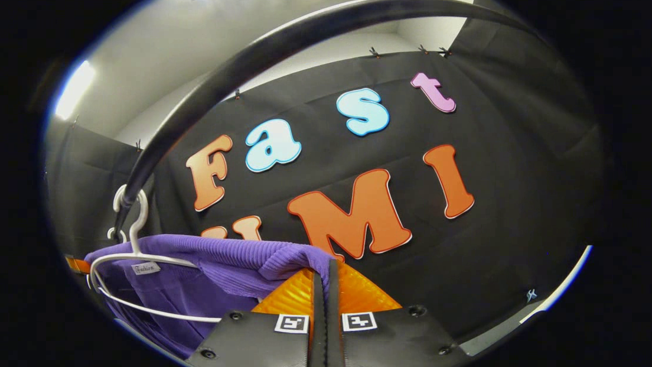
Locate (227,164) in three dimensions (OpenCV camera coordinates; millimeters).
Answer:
(-425, -91, 734)

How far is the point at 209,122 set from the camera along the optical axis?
0.78 m

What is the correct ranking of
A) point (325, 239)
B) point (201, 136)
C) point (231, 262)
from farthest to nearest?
point (201, 136) > point (325, 239) > point (231, 262)

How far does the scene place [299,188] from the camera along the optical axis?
2.223 feet

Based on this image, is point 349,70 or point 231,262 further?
point 349,70

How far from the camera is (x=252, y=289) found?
0.14 m

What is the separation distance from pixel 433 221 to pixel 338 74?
874mm

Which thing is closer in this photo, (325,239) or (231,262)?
(231,262)

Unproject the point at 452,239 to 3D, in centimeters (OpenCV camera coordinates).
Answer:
(49.9, 24.9, 59.0)

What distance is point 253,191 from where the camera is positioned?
0.70 meters

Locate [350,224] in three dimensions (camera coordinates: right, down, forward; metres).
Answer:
(0.084, 0.158, 0.629)

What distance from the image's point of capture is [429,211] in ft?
2.05

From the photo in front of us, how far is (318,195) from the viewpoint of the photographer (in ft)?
2.17

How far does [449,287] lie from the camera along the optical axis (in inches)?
21.08

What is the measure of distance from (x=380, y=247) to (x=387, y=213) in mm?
138

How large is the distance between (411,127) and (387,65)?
1.539ft

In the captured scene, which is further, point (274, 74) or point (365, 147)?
point (274, 74)

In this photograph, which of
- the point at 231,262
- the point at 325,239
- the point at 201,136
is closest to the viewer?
the point at 231,262

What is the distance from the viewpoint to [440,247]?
23.12 inches

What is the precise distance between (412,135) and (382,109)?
181 mm

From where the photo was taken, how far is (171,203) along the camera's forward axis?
2.297 feet

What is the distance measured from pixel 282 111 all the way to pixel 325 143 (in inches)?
10.77

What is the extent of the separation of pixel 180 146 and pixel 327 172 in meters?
0.79
